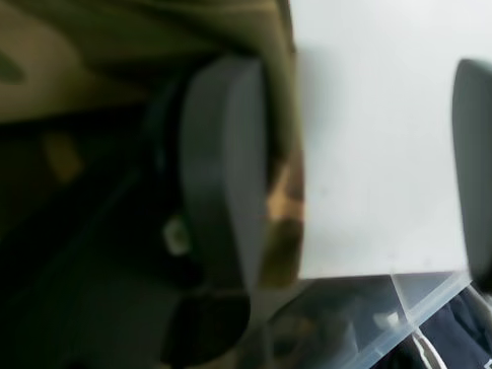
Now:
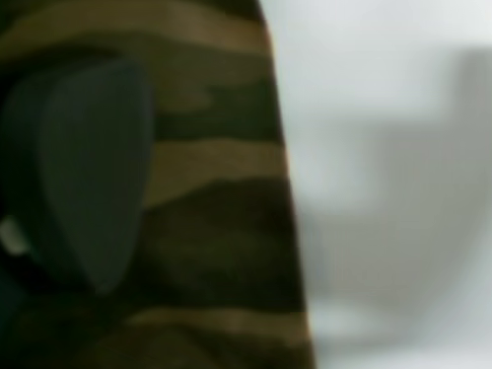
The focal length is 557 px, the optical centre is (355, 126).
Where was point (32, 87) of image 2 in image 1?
on the gripper
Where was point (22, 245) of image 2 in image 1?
on the gripper
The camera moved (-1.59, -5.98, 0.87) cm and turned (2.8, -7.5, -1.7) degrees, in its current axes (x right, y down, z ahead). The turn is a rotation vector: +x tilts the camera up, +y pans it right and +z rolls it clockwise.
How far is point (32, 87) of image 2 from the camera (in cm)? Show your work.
Match in image 1: it moves with the camera, so can't triangulate
Depth ≈ 6.7 cm
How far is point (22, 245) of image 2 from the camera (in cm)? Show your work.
Match in image 1: it moves with the camera, so can't triangulate
Depth ≈ 6.8 cm
